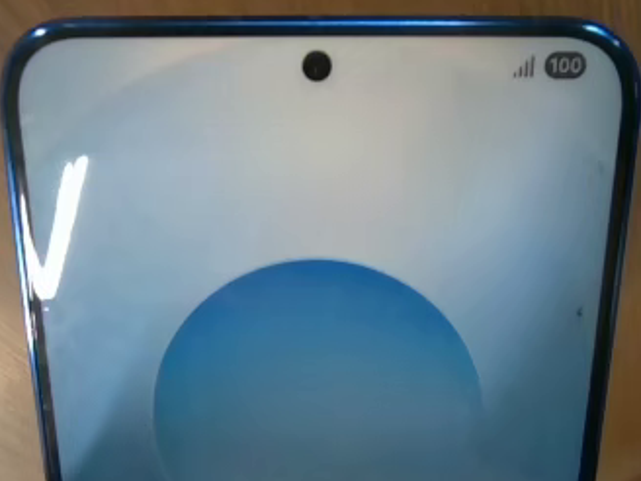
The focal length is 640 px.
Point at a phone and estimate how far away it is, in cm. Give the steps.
Pixel: (321, 190)
Edge pixels: (30, 347), (608, 347)
Apparent size = 608 - 30 = 578 px
Actual size ≈ 7.6 cm
Distance = focal length * actual size / apparent size = 640 * 7.6 / 578 = 8.4 cm
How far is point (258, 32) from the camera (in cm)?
7.3
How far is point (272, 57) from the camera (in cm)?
7.4
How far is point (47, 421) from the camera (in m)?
0.086
